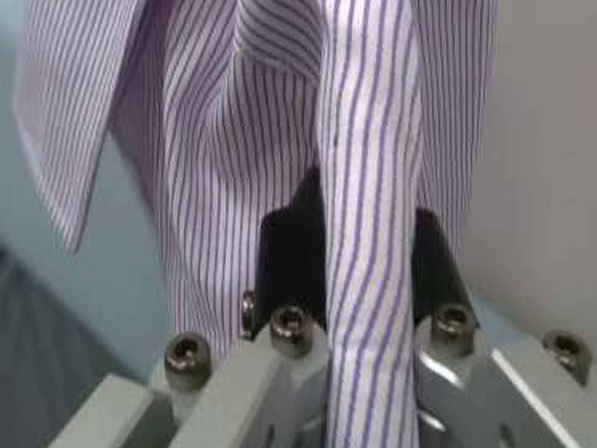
Input: Find the distance between the surface at (303,215) and the camera. No need to be exact.
Output: 123 mm.
Input: how far the surface at (271,181) from the surface at (280,114)
No need to be exact.
Output: 17 mm.
Input: What's the camera depth reading for the surface at (236,144)? No need to be exact.
Output: 163 mm.
Input: how about the surface at (280,114), is it farther than 100 mm from the camera
Write 1 for yes and 0 for no.
Output: 1
Input: what depth is the surface at (271,181) at
No need to be exact.
Output: 163 mm.
